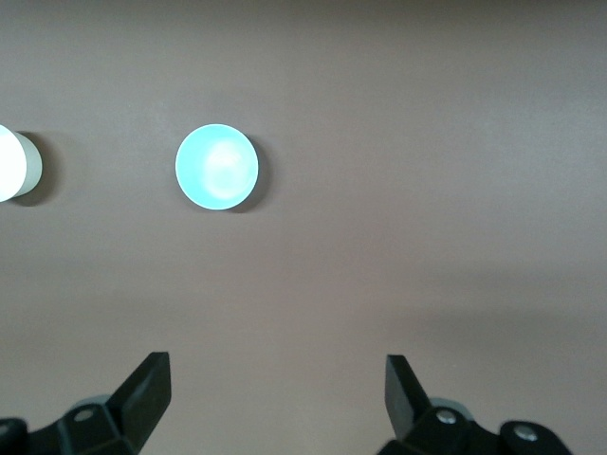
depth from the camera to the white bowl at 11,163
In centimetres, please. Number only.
54.2
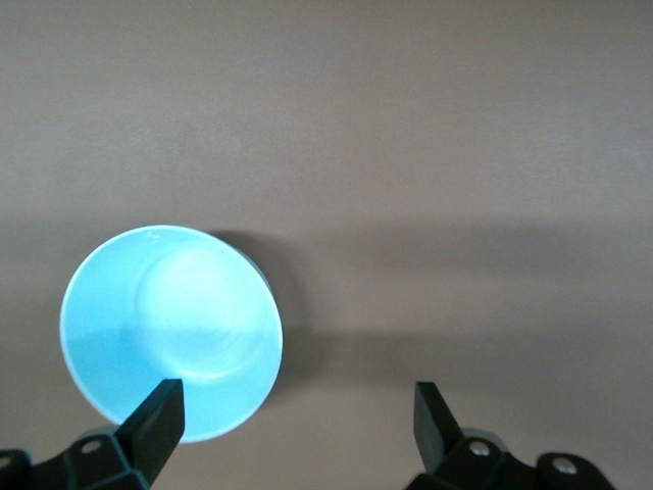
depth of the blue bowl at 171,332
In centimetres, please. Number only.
25.2
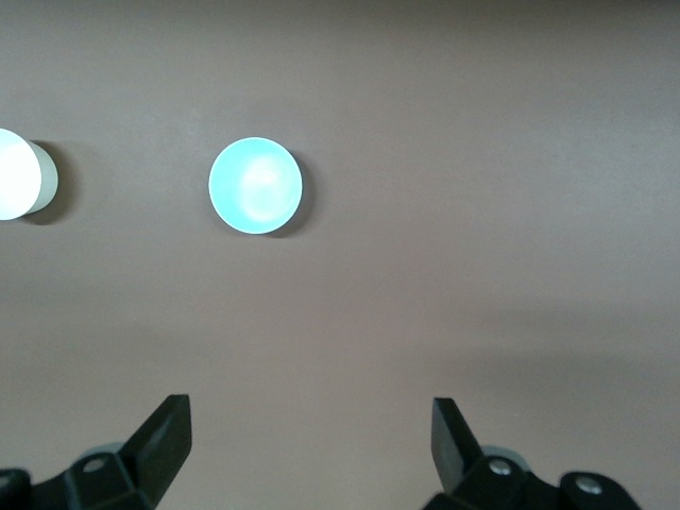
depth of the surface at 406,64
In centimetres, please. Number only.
53.0
